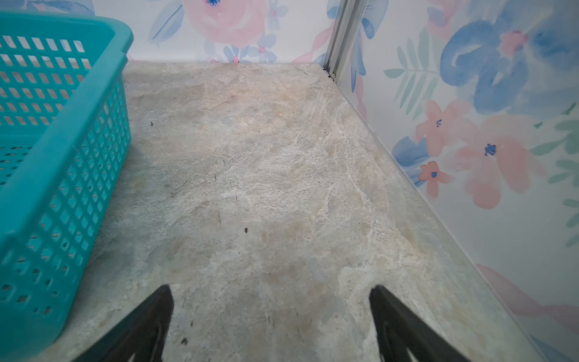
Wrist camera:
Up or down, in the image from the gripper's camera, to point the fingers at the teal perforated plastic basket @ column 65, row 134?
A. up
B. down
A.
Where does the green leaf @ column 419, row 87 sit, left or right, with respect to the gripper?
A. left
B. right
B.
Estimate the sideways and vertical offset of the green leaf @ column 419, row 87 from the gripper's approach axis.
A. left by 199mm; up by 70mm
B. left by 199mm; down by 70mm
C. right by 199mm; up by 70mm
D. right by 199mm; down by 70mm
C.
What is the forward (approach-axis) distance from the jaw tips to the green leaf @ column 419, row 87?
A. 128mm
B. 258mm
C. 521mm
B.
